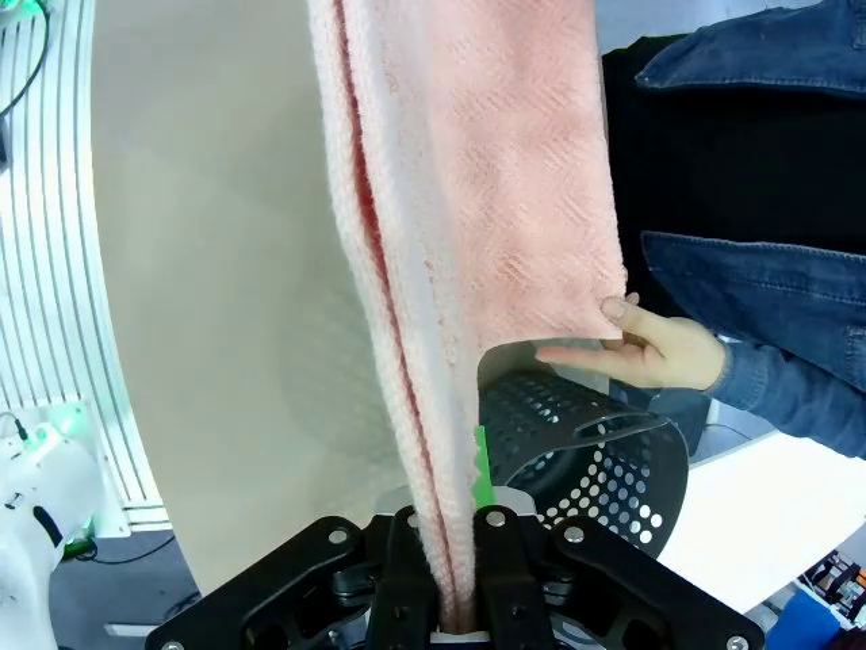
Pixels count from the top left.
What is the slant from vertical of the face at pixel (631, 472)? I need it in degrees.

7 deg

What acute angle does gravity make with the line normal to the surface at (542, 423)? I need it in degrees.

80 deg

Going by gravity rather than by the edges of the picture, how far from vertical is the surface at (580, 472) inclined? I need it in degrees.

15 deg

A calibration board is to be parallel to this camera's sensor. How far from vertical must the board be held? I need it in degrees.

71 deg

